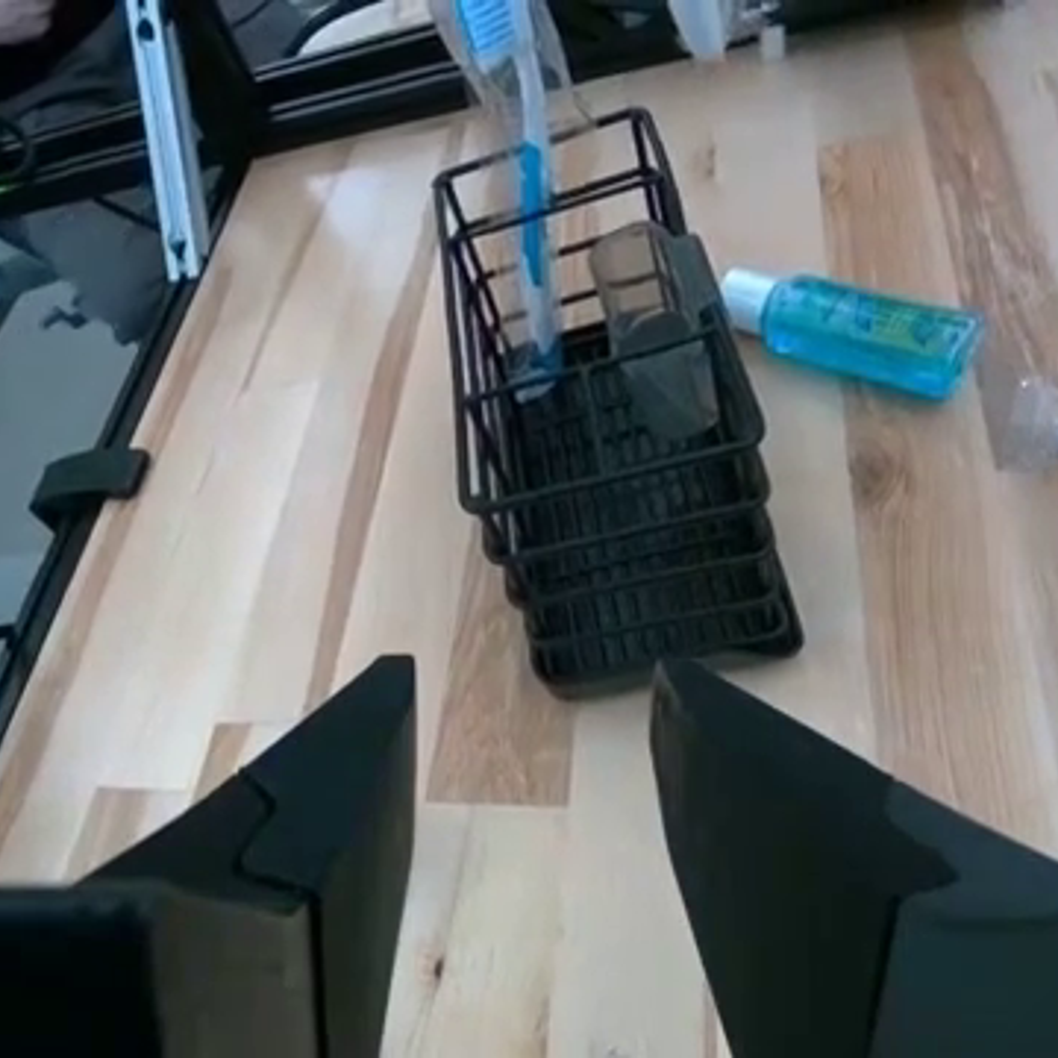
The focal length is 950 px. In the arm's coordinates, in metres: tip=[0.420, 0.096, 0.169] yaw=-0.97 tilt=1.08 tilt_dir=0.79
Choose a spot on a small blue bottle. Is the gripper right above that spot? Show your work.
Small blue bottle: pixel (862, 327)
Spot straight below the gripper: (717, 1028)
Error right in the image: about 0.090 m
Error up in the image: about 0.210 m
Image right, in the arm's axes = (cos(yaw), sin(yaw)) = (cos(-0.97), sin(-0.97)) = (0.565, -0.825)
Image up, in the arm's axes = (-sin(yaw), cos(yaw)) = (0.825, 0.565)
Move = error right * image right + error up * image up = 0.090 * (0.565, -0.825) + 0.210 * (0.825, 0.565) = (0.224, 0.044) m
Target = tip + move = (0.420, 0.096) + (0.224, 0.044) = (0.644, 0.140) m
Length of the move = sqrt(0.224^2 + 0.044^2) = 0.228 m
Lined up (within 0.02 m)? 0.228 >= 0.02, so no
